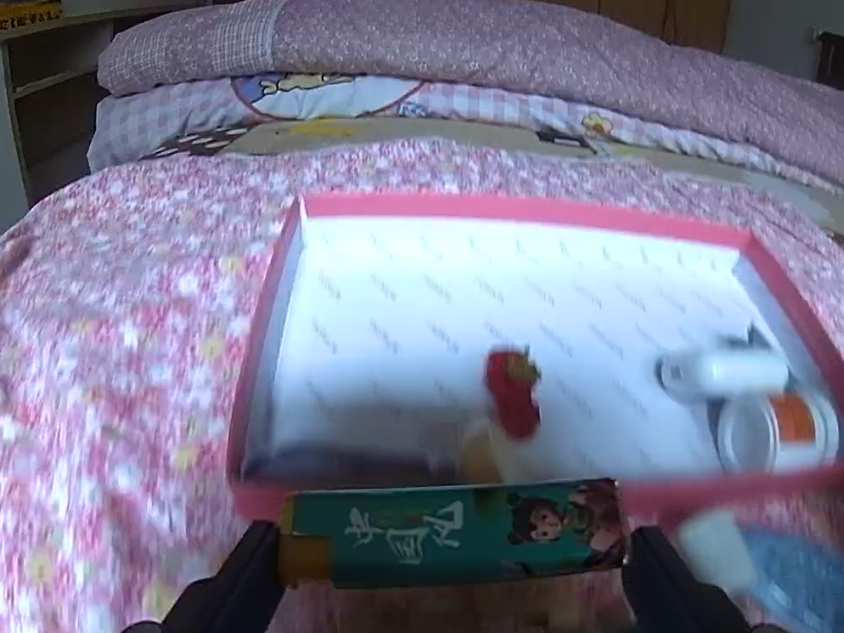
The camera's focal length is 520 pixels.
Q1. Down or up in the picture: which way must the orange label go to end up at the teal cartoon-printed box near 458,542?
A1. down

Q2. To end up at the orange label, should the red-edged white tray near 517,208 be nudged left or right?
A2. right

Q3. Moving the teal cartoon-printed box near 458,542 toward the orange label: is that a move to the left or to the right in this view?
A3. right

